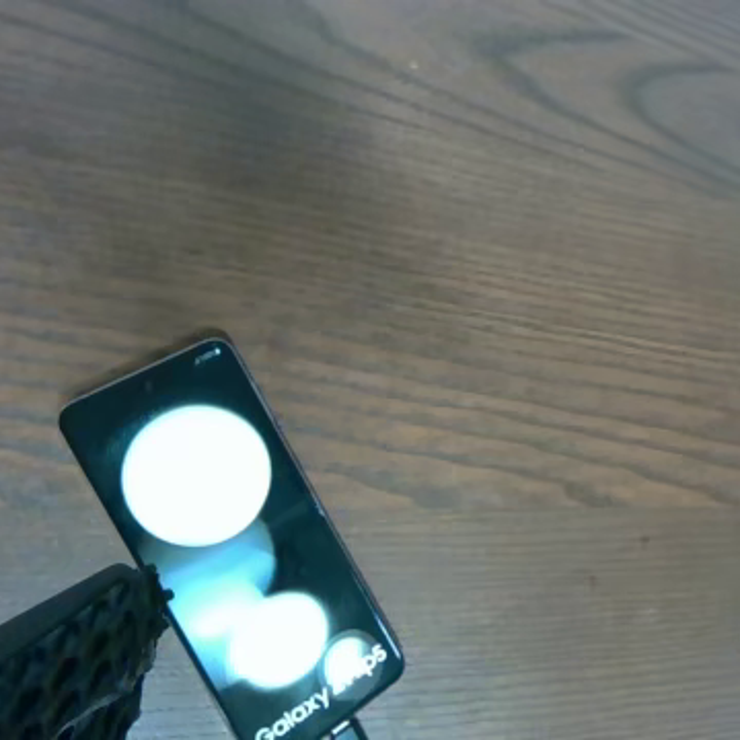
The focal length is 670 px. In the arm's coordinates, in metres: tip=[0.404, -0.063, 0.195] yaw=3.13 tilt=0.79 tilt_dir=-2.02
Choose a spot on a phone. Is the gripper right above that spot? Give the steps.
Phone: at (186, 455)
Spot straight below the gripper: (262, 560)
Offset right in the image ≈ -0.033 m
Offset up in the image ≈ 0.040 m
Image right, in the arm's axes = (cos(yaw), sin(yaw)) = (cos(3.13), sin(3.13)) = (-1.000, 0.012)
Image up, in the arm's axes = (-sin(yaw), cos(yaw)) = (-0.012, -1.000)
Move = offset right × image right + offset up × image up = -0.033 × (-1.000, 0.012) + 0.040 × (-0.012, -1.000) = (0.033, -0.040) m
Target = tip + move = (0.404, -0.063) + (0.033, -0.040) = (0.437, -0.103) m
Distance to move = √(0.033² + (-0.040)²) = 0.052 m
Lined up (within 0.02 m)? 0.052 ≥ 0.02, so no
